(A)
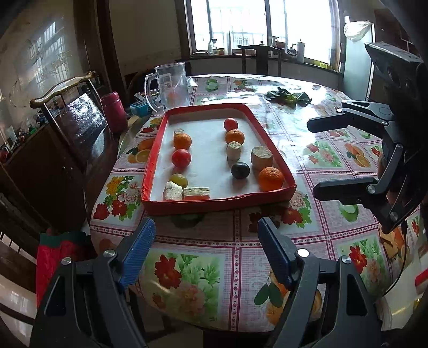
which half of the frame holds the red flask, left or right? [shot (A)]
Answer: left
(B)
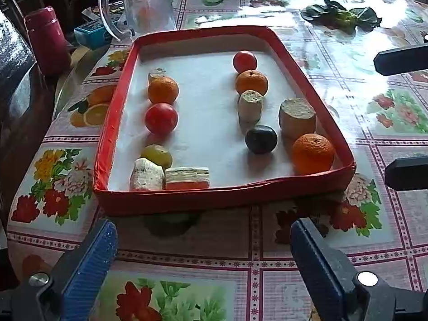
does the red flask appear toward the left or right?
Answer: left
